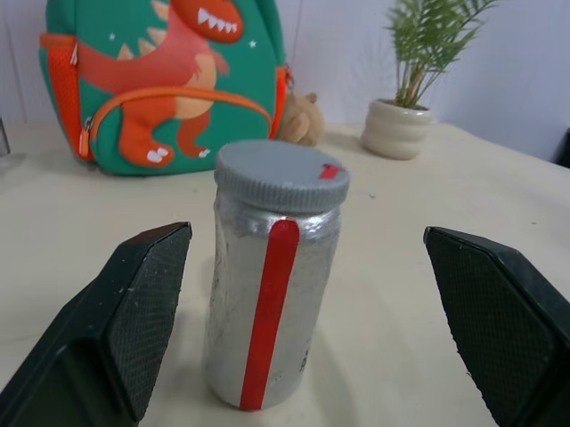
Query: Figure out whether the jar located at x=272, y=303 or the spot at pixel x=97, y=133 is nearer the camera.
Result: The jar located at x=272, y=303.
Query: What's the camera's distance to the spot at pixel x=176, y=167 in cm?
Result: 36.0 cm.
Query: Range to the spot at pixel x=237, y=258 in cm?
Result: 11.8 cm.
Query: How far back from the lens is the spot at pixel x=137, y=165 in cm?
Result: 33.6 cm.
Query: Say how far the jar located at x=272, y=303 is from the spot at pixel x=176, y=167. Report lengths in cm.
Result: 27.1 cm.
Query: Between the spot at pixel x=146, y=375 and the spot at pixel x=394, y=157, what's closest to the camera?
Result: The spot at pixel x=146, y=375.
